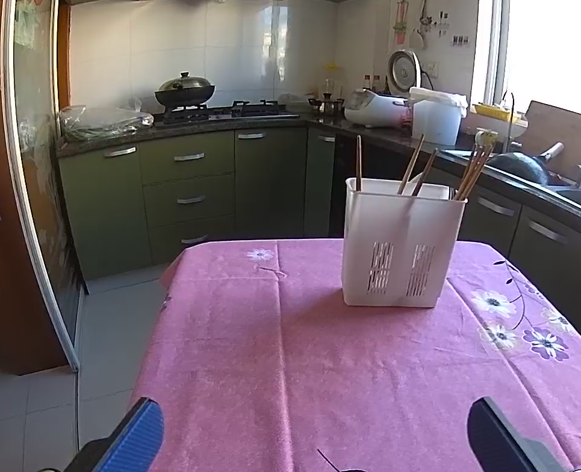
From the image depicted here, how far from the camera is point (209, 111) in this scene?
1.871 meters

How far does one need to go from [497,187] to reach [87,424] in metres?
1.519

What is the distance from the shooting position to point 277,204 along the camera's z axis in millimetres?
2058

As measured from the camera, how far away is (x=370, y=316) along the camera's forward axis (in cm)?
45.9

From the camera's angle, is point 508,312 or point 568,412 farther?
point 508,312

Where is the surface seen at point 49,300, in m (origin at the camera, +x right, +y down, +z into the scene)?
(-0.878, 0.190, 1.122)

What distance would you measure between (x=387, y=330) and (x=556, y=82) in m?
1.561

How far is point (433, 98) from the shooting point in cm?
131.8

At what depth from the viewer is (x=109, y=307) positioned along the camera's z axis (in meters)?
1.679

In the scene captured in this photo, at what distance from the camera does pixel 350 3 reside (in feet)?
6.964

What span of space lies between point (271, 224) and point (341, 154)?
62.6cm

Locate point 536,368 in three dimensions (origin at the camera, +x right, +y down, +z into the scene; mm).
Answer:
(300, 150, 357)

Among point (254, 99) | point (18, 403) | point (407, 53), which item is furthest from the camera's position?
point (254, 99)

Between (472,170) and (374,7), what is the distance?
2087 millimetres

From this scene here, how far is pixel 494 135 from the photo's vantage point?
1363 millimetres

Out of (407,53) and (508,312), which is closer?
(508,312)

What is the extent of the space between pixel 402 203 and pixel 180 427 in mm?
334

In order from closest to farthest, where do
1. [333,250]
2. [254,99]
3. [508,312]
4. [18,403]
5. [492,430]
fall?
[492,430]
[508,312]
[333,250]
[18,403]
[254,99]

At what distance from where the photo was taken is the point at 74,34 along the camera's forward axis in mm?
1667

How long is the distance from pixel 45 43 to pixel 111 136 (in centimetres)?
61.9

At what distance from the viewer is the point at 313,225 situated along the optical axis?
2.070 metres

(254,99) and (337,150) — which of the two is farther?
(254,99)

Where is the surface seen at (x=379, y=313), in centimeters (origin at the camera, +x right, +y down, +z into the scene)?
(11.6, 9.9, 46.5)
